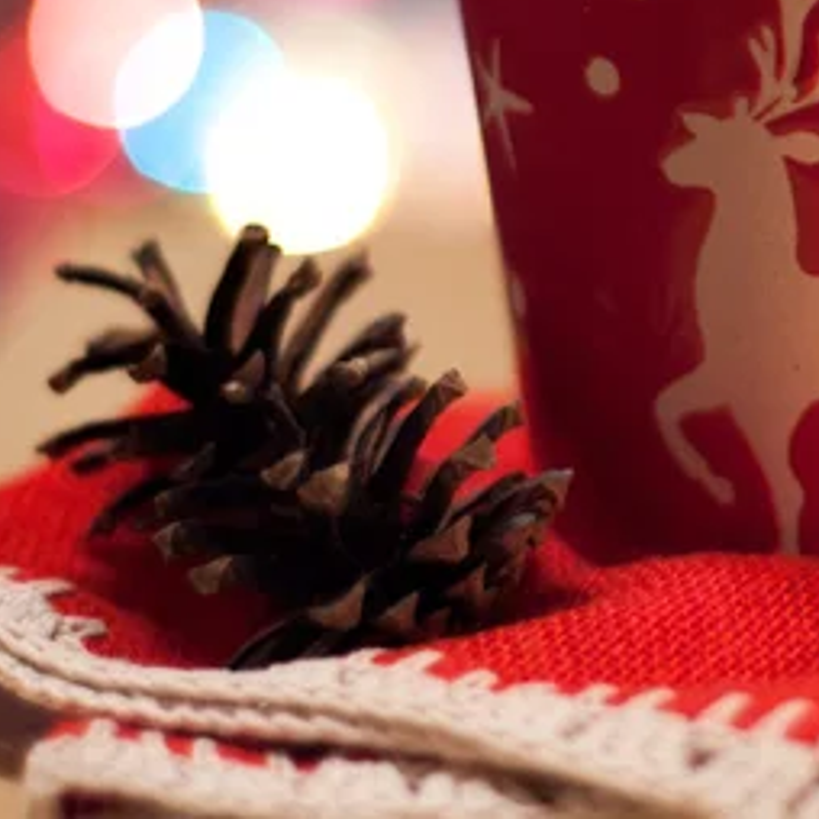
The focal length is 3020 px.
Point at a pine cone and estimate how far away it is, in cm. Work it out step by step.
Position in the image: (301, 459)
Edges: (62, 272), (494, 601)
Span in pixels = √((494 − 62)² + (601 − 272)²) = 543 px
Actual span ≈ 6.0 cm
Distance from the camera = focal length × actual span / span in pixels = 3020 × 6.0 / 543 = 33.4 cm
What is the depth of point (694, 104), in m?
0.338
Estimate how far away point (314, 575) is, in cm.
33.5
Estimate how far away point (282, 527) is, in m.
0.332
